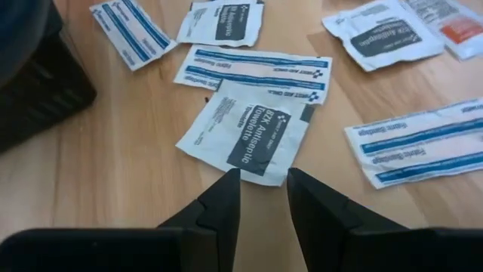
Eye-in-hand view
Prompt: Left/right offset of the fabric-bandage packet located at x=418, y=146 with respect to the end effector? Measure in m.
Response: right: 0.075 m

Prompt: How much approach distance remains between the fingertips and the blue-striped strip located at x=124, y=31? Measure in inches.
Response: 4.0 in

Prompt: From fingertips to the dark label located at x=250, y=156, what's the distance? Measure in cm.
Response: 2.0 cm

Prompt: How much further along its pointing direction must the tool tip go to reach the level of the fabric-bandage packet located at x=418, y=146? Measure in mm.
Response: 13 mm

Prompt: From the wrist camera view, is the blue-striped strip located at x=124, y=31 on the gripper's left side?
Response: yes

